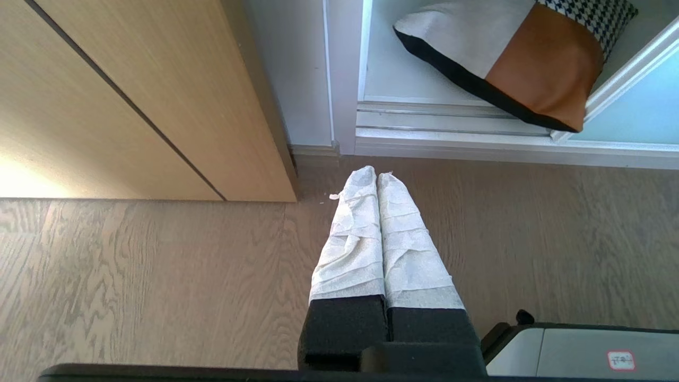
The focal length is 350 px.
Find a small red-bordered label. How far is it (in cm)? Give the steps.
Pixel: (621, 358)
Edges: (608, 360), (634, 360)
Span in pixels = 634 - 608 = 26 px
Real span: about 3.1 cm
Depth = focal length * real span / span in pixels = 350 * 3.1 / 26 = 41.7 cm
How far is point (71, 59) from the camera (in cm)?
33.3
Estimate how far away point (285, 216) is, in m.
0.735
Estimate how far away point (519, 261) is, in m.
0.710
